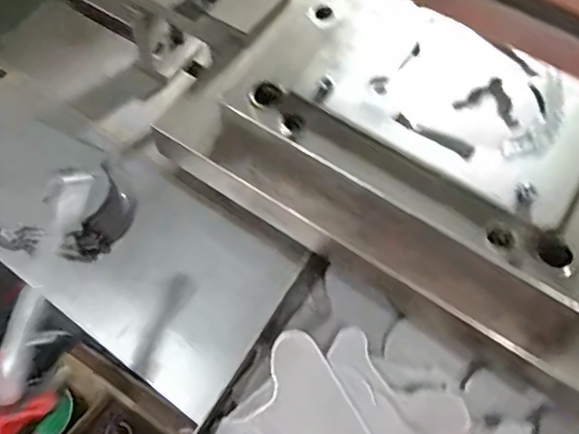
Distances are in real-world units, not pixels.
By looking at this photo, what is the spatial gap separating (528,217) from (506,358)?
165 mm

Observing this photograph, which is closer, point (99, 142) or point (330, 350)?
point (330, 350)

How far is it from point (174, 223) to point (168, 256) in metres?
0.041

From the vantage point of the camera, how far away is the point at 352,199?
501mm

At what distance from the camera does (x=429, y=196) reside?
0.467m

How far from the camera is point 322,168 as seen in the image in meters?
0.504

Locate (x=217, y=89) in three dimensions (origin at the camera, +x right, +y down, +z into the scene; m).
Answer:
(-0.068, -0.120, 0.527)

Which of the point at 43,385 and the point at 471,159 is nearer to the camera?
the point at 43,385

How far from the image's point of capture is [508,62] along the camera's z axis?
526 millimetres

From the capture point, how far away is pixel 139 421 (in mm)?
619

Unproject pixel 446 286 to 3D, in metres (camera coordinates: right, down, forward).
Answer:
(0.133, 0.059, 0.500)

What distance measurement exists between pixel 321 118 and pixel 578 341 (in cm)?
27.4

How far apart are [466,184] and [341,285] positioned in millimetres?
174

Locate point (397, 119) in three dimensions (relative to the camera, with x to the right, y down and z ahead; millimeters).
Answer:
(91, -83, 486)

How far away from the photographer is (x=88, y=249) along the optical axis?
2.010 feet

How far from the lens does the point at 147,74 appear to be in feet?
2.403

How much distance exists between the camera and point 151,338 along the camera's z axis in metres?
0.607

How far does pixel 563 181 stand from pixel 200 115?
31.0 centimetres

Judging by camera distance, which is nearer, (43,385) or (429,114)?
(43,385)

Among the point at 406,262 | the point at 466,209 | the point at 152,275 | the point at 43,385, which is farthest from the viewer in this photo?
the point at 152,275

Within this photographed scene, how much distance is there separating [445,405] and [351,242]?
0.169 metres

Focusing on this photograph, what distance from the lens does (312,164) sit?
508mm

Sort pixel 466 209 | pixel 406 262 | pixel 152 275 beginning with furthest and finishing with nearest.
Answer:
1. pixel 152 275
2. pixel 406 262
3. pixel 466 209
